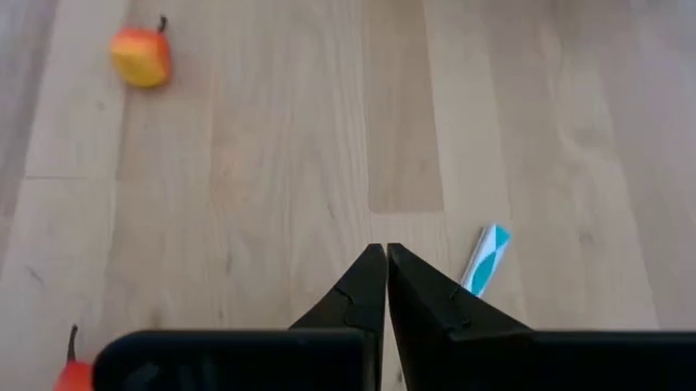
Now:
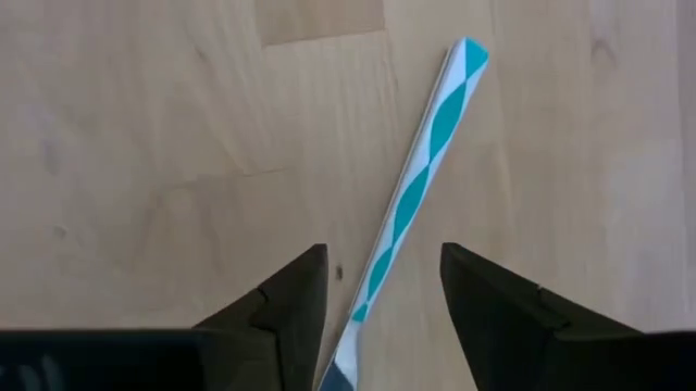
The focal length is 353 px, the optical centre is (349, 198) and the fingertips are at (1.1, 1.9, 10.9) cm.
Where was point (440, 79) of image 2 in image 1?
[479, 246]
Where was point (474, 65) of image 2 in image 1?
[501, 242]
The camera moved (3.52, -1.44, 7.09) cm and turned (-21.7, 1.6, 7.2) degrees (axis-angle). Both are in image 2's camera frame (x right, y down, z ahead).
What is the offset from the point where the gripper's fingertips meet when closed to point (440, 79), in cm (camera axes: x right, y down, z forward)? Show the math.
In image 1: (479, 246)
Lens distortion: small
Without the rotation = (479, 246) rotated by (21.7, -1.6, -7.2) degrees = (468, 94)
Disparity in x = 468 - 440 = 28 px
Pixels from centre = 468 - 349 = 119 px
Depth = (focal length × move right - pixels from centre × move ahead) / disparity = (353 × 3.52 - 119 × 7.09) / 28 = (1242.56 - 843.71) / 28 = 398.85 / 28 = 14.2 cm
Right of the camera = (x - centre x) × depth / focal length = (440 - 349) × 14.2 / 353 = 3.7 cm
Down from the camera = (y - centre y) × depth / focal length = (79 - 198) × 14.2 / 353 = -4.8 cm
Offset = (right, down, depth) - fingertips = (3.7, -4.8, 14.2) - (1.1, 1.9, 10.9) = (2.6, -6.7, 3.3) cm
Between the fingers? no
